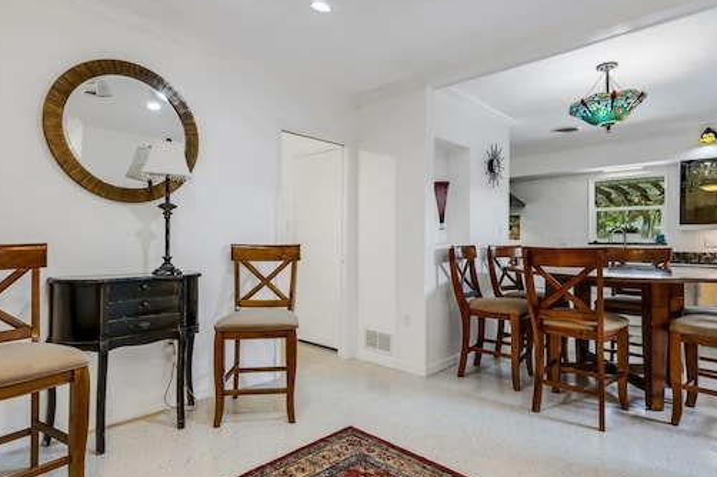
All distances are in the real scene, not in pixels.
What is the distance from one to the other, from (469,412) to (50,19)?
3413 mm

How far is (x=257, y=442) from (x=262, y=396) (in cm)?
73

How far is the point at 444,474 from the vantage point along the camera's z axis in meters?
2.00

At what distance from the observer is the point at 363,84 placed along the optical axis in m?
3.80

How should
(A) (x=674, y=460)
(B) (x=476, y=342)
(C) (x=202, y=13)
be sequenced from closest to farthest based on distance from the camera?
1. (A) (x=674, y=460)
2. (C) (x=202, y=13)
3. (B) (x=476, y=342)

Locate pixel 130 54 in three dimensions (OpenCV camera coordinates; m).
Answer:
(-1.43, -1.15, 2.65)

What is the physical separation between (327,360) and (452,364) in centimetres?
113

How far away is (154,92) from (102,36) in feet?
1.31

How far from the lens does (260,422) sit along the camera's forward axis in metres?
2.60

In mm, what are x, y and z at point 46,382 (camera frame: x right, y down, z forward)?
(-1275, 587, 1719)

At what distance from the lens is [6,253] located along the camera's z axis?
1.97 meters

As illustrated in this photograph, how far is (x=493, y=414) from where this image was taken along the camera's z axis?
273cm

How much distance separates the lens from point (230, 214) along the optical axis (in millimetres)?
3113

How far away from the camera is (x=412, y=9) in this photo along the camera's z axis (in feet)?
8.41

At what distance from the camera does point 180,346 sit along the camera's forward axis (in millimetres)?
2485

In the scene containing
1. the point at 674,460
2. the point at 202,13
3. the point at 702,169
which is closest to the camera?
the point at 674,460

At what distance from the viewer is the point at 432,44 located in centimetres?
303

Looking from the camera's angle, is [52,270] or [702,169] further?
[702,169]

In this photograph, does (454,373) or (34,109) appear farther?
(454,373)

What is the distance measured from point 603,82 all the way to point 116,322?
4101mm

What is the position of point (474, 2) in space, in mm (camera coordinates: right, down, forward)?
(682, -1385, 2486)

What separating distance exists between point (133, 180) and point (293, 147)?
2294 mm

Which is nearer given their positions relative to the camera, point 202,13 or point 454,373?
point 202,13
